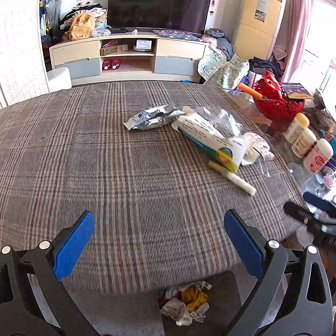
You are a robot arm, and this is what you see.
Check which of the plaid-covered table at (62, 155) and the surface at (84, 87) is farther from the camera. The surface at (84, 87).
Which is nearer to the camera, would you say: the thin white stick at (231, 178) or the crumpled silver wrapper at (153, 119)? The thin white stick.
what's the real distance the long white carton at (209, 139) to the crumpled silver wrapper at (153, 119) 12 cm.
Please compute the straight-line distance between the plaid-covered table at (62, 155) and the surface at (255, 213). 36 cm.
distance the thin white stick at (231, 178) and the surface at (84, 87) 49 cm.
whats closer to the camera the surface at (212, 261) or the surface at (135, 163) The surface at (212, 261).
